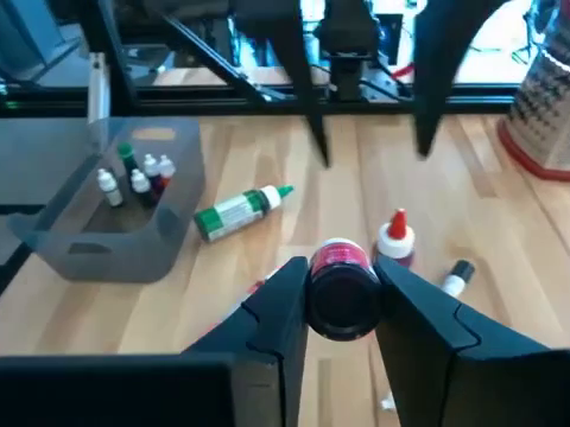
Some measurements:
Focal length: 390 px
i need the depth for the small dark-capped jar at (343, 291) About 8.7 cm
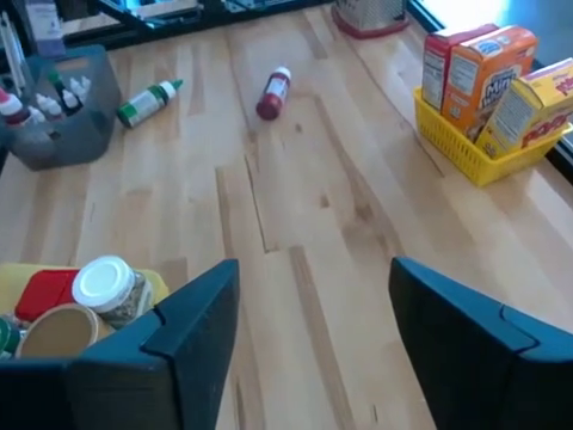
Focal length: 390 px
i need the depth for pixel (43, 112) About 61.1 cm
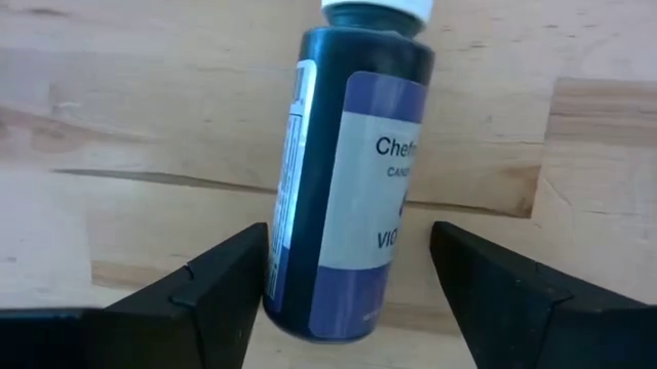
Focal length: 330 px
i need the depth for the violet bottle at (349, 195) About 7.3 cm
